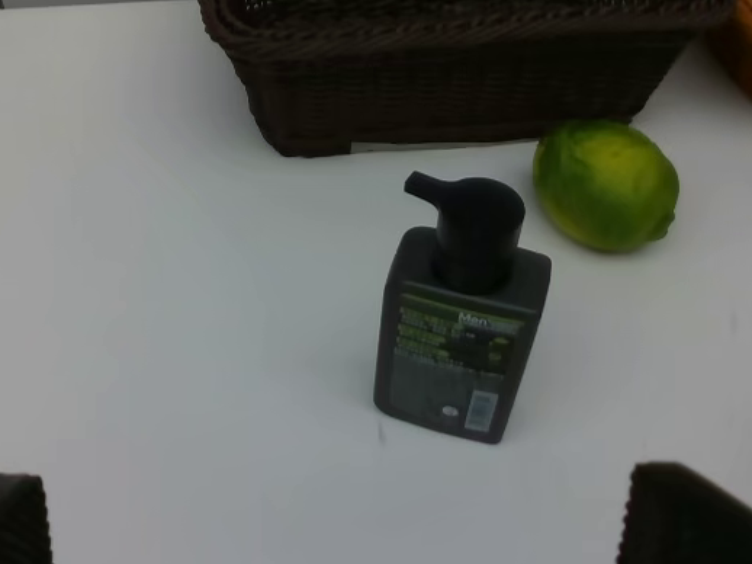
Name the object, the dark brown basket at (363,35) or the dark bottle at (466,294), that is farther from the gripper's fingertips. dark brown basket
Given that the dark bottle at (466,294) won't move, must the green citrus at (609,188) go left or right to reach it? left
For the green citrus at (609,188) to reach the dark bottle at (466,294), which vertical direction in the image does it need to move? down
